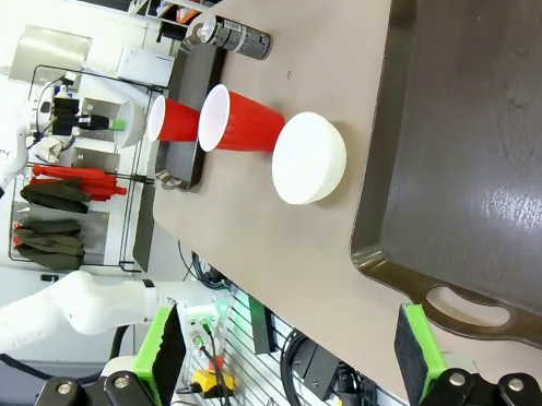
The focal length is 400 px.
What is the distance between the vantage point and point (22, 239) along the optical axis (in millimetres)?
3501

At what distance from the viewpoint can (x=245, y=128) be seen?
0.543 meters

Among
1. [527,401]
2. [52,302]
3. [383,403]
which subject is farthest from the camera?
[52,302]

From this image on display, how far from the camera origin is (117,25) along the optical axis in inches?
130.90

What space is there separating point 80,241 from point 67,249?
0.174 metres

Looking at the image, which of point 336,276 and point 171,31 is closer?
point 336,276

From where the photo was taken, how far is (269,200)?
0.607m

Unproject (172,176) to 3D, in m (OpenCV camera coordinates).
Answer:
(-0.247, -0.067, 0.972)

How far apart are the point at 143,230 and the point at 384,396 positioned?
13.055 ft

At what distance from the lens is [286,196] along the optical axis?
0.478m

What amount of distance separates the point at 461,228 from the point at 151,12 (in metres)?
3.357

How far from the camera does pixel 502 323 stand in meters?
0.278

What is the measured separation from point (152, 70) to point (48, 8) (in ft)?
4.028

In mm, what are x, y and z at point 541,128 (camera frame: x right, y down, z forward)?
(221, -61, 268)

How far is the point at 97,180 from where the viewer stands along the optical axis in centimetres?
384.0

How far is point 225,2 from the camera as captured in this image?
0.860m

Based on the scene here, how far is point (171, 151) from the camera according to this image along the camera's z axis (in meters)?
1.027

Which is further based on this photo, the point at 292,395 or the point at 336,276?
the point at 292,395

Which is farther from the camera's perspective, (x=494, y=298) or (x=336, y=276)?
(x=336, y=276)

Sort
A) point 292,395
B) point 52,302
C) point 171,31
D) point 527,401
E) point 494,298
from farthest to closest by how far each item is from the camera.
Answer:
point 171,31 → point 52,302 → point 292,395 → point 494,298 → point 527,401

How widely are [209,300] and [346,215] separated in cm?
62.9

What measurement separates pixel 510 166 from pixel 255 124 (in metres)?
0.353

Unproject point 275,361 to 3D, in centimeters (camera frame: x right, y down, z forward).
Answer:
(0.9, 33.1, 78.3)
